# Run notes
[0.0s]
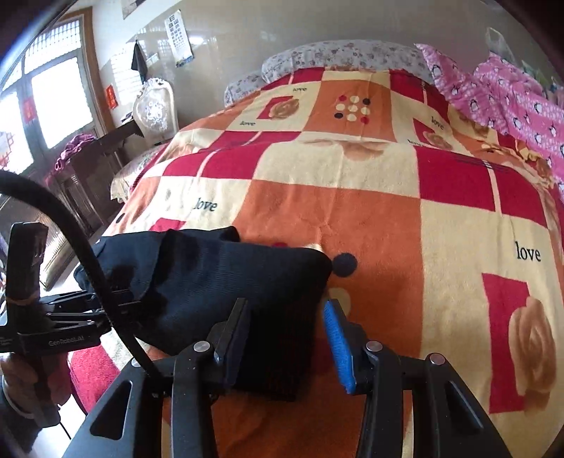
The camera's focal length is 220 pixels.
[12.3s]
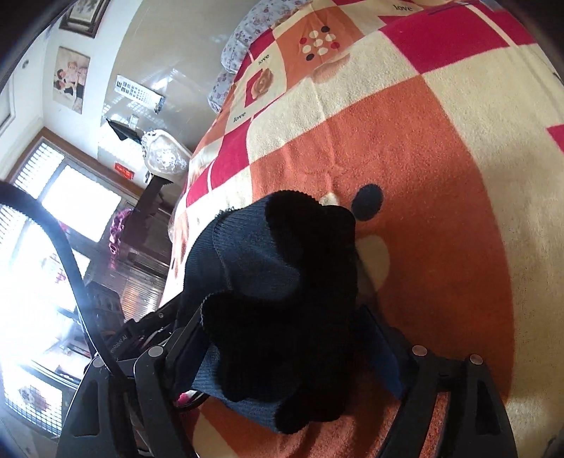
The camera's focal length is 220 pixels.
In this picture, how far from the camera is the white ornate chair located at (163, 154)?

The depth is 1387 mm.

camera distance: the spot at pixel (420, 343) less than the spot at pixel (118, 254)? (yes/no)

Yes

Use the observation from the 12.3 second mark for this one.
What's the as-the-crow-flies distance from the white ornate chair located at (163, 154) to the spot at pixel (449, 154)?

Best guess: 1787 mm.

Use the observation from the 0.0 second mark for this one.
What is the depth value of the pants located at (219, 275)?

Around 179 mm.

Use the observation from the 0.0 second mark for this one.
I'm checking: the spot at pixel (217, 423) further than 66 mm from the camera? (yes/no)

Yes

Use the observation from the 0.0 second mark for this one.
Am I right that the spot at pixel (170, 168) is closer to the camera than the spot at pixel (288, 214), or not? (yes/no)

No

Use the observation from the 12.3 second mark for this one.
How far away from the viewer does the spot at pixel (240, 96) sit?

It's about 621 mm away.

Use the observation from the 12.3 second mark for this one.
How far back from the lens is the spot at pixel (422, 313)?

That's 89 mm.

